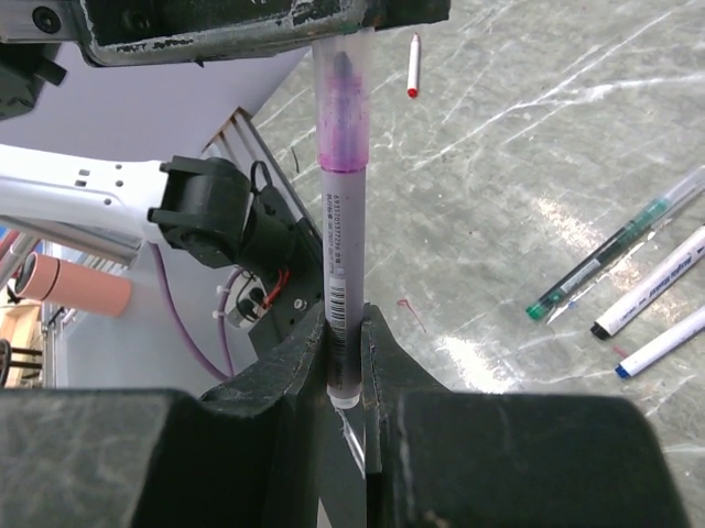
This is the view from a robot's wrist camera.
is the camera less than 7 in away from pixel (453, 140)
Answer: nope
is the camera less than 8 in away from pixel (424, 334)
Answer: nope
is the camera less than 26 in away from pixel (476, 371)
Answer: yep
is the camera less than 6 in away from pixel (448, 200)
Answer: nope
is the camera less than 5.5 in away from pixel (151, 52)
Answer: yep
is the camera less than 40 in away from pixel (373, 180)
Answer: yep
